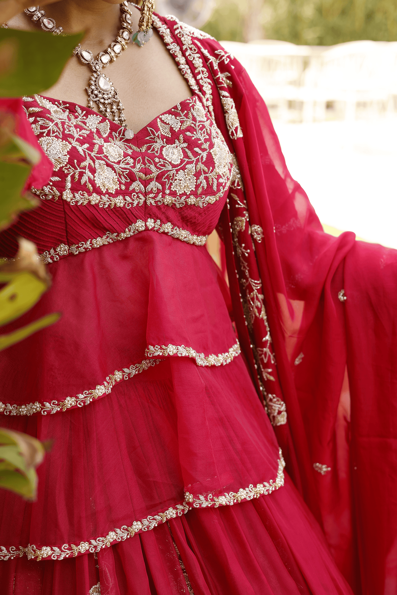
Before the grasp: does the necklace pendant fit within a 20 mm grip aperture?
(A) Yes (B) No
B
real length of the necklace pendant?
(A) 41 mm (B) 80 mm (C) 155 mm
B
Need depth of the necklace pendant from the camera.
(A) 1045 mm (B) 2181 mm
A
